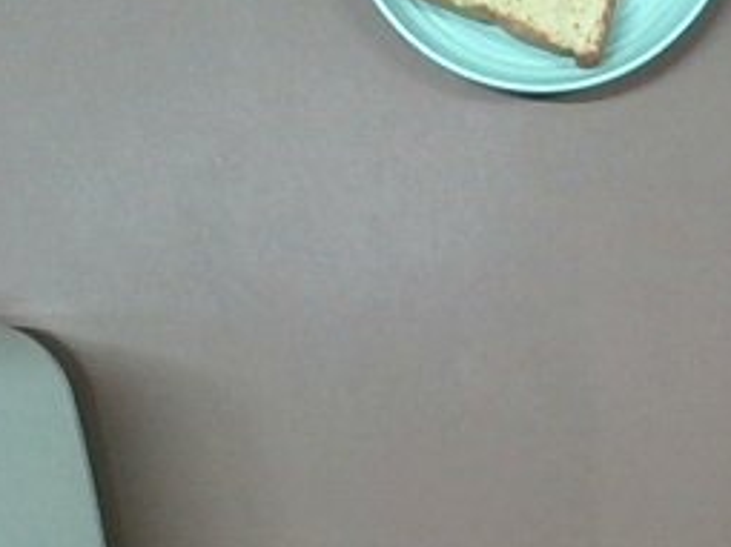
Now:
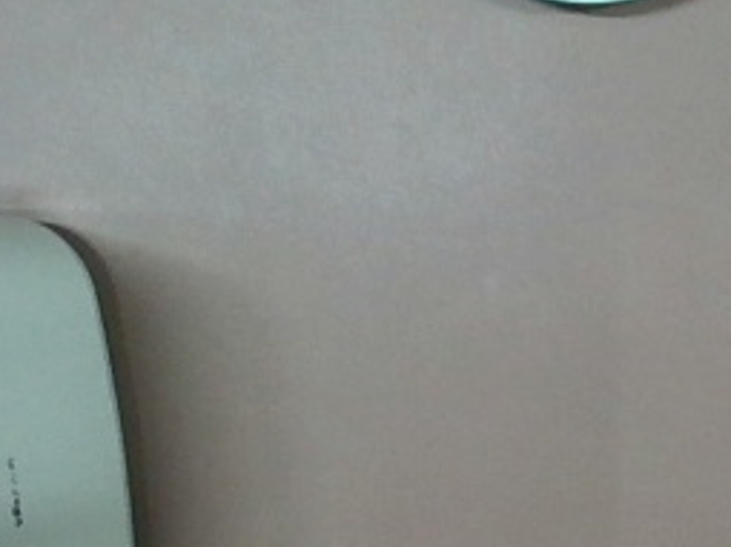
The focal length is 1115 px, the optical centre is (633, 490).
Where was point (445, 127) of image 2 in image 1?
[414, 217]
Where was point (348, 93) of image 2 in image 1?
[316, 188]
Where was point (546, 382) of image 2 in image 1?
[524, 462]
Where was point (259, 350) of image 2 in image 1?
[238, 444]
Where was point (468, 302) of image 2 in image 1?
[444, 387]
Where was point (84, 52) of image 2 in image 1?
[56, 160]
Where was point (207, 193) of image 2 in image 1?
[181, 291]
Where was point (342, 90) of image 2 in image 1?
[311, 185]
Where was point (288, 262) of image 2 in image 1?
[263, 355]
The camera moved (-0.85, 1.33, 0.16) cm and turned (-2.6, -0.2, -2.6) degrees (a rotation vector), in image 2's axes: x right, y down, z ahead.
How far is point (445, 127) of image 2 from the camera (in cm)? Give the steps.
In image 1: (414, 217)
Lens distortion: small
Corrected for the turn = (414, 217) rotated by (2.6, 0.2, 2.6) degrees = (429, 153)
Disparity in y = 153 - 127 = 26 px
Pixels from centre = 153 - 490 = -337 px
Depth = (focal length × move down - pixels from centre × move ahead) / disparity = (1115 × 1.33 - (-337) × 0.16) / 26 = (1482.95 - (-53.92)) / 26 = 1536.87 / 26 = 59.1 cm
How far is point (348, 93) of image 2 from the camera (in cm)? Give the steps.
In image 1: (316, 188)
Lens distortion: small
Corrected for the turn = (316, 188) rotated by (2.6, 0.2, 2.6) degrees = (331, 119)
Disparity in y = 119 - 93 = 26 px
Pixels from centre = 119 - 490 = -371 px
Depth = (focal length × move down - pixels from centre × move ahead) / disparity = (1115 × 1.33 - (-371) × 0.16) / 26 = (1482.95 - (-59.36)) / 26 = 1542.31 / 26 = 59.3 cm
